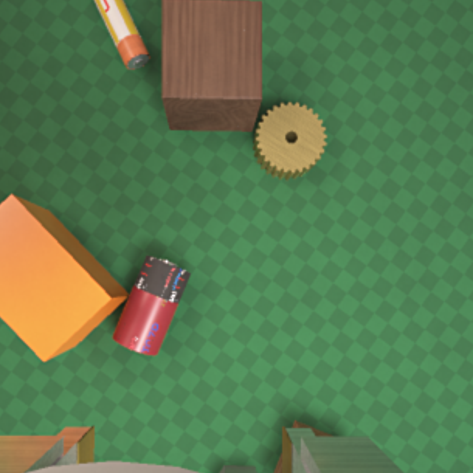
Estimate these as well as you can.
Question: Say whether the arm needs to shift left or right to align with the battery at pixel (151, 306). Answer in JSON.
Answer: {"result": "left"}

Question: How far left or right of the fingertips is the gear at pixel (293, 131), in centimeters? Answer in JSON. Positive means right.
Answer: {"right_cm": 6.0}

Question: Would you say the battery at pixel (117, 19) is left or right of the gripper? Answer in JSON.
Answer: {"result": "left"}

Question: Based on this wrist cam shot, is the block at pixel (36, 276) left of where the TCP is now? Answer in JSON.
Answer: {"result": true}

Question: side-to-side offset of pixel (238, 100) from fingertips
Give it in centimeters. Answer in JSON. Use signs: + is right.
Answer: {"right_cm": 2.1}

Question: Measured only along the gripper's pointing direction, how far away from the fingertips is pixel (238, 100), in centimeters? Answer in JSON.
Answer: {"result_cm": 12.0}

